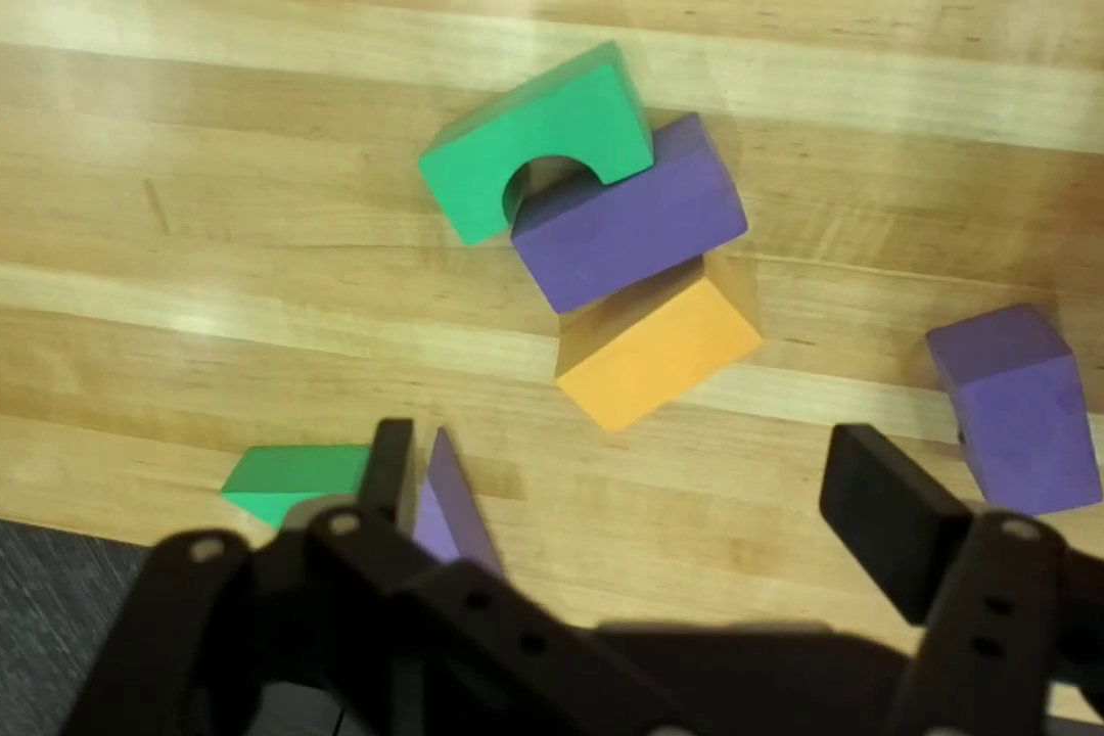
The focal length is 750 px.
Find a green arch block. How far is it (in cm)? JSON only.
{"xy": [536, 138], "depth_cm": 25.3}
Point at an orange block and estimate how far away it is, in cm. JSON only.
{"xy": [662, 353], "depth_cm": 28.8}
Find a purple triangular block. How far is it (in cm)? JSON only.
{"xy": [452, 511], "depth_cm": 37.1}
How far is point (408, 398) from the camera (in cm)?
37.1
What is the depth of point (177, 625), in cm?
9.1
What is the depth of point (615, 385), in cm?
29.9
